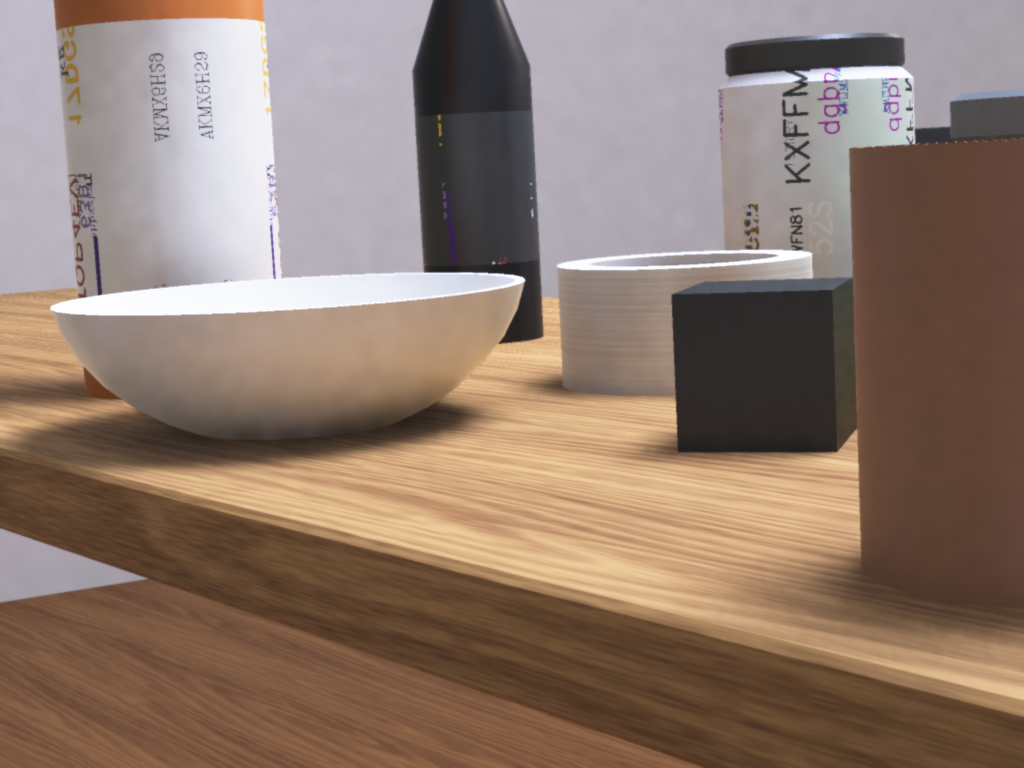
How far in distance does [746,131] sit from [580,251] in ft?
11.441

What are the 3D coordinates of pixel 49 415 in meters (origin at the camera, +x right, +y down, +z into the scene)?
(-0.184, 0.013, 0.726)

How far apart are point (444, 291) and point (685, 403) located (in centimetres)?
18.6

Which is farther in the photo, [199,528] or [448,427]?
[448,427]

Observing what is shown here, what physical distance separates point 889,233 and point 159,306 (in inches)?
16.10

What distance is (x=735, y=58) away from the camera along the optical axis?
32.69 inches

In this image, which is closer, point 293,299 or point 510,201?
point 293,299

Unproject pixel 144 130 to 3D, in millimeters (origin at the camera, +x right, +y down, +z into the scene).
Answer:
(-150, -104, 746)

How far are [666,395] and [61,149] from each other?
3195mm

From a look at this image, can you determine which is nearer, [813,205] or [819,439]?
[819,439]

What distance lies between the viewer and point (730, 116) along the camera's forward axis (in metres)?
0.832

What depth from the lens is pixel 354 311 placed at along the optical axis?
0.581 m

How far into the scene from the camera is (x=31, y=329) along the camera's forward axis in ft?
3.812

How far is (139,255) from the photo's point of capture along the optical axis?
0.753 m

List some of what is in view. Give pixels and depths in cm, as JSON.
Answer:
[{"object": "bowl", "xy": [291, 349], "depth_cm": 58.2}]

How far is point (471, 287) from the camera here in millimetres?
706

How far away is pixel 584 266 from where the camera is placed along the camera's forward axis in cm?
71.9

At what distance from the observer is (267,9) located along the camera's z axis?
388.1cm
